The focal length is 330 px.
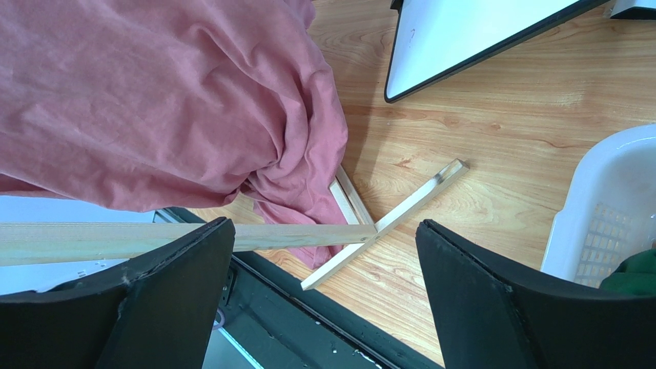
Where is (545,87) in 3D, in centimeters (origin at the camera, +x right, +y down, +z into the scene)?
(21.9, -9.5, 32.3)

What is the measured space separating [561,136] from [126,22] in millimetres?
410

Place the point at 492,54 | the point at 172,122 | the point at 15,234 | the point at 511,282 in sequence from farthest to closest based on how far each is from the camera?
the point at 172,122, the point at 492,54, the point at 15,234, the point at 511,282

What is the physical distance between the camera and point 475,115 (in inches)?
14.38

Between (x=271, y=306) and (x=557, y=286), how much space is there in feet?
1.69

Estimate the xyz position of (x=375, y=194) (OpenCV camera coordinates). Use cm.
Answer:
(6.9, 1.5, 43.7)

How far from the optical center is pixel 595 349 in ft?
0.17

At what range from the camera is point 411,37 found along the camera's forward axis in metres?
0.37

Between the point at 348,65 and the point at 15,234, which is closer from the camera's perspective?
the point at 15,234

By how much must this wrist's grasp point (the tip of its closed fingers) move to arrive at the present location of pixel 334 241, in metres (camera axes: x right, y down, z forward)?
(0.012, 0.045, 0.205)

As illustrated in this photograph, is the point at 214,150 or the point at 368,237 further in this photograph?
the point at 214,150

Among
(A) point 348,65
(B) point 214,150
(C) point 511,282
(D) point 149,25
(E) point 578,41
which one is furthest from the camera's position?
(A) point 348,65

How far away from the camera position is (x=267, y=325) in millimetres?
534

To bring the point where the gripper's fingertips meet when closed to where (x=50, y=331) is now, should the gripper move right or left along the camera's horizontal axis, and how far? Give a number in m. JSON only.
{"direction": "left", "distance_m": 0.045}

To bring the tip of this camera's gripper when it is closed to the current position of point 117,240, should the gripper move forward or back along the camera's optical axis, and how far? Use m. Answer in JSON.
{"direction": "forward", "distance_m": 0.045}

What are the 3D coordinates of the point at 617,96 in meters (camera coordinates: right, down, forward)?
(0.257, -0.076, 0.286)

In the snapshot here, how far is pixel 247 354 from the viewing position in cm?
55.2

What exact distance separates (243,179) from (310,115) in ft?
0.54

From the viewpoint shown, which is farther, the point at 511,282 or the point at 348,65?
the point at 348,65

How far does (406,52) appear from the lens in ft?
1.23

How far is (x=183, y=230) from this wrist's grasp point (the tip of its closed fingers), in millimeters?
118

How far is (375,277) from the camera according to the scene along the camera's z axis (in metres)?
0.42

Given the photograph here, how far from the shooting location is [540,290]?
0.07 m

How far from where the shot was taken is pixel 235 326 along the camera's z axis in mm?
587

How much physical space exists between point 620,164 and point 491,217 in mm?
142

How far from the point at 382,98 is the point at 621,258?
0.30m

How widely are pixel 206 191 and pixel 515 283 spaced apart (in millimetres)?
498
